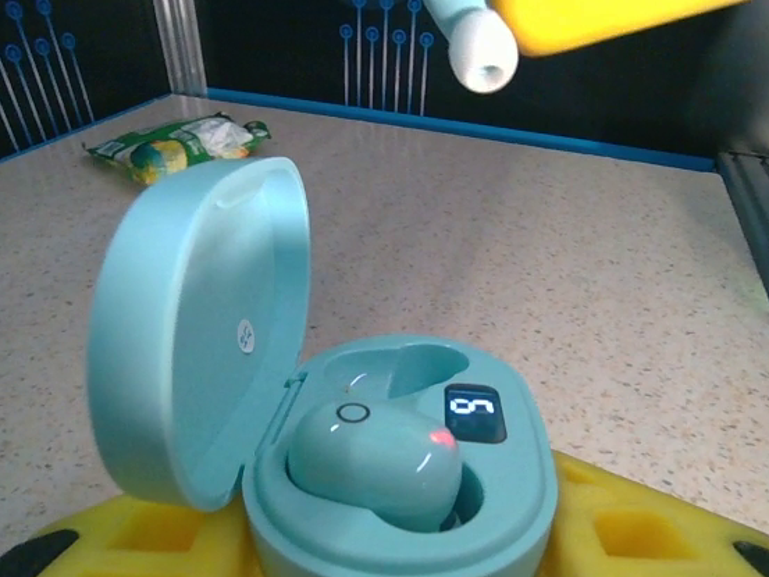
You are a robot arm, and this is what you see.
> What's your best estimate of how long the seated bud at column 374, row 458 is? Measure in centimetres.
roughly 2.1cm
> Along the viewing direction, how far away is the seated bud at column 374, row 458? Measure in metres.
roughly 0.060m
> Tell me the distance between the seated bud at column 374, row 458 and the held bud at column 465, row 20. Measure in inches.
roughly 2.8in
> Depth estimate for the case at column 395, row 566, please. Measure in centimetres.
roughly 5.3cm
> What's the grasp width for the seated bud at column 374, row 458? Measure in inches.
roughly 0.5in
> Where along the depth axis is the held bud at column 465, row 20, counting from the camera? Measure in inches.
roughly 3.5in
